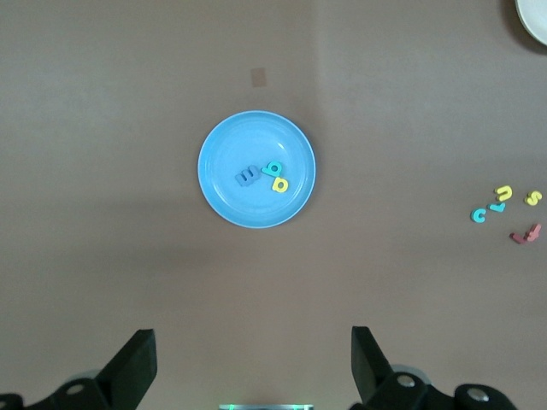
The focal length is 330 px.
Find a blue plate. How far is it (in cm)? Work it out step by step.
Pixel: (244, 147)
Edge pixels: (198, 169), (314, 169)
Apparent span = 314 − 198 = 116 px
Real span ≈ 19.7 cm
Depth = focal length × real span / apparent span = 330 × 19.7 / 116 = 56.0 cm
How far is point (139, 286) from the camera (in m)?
0.63
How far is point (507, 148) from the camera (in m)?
0.57
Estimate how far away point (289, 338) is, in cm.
64.9
